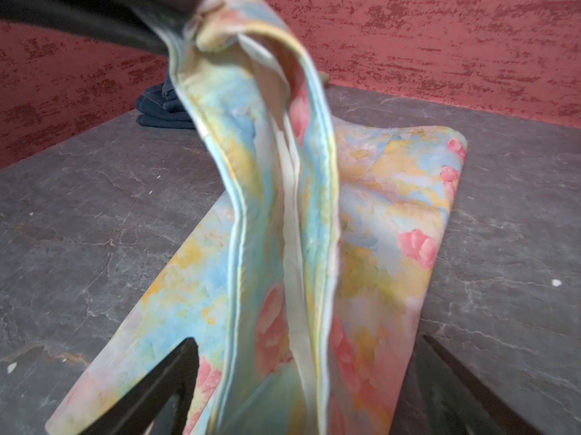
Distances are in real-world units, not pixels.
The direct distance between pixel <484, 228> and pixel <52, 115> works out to 68.0cm.
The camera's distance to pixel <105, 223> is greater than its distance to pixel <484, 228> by 6.0cm.
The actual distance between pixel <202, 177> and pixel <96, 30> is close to 26.7cm.
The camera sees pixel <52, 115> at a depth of 45.8cm.
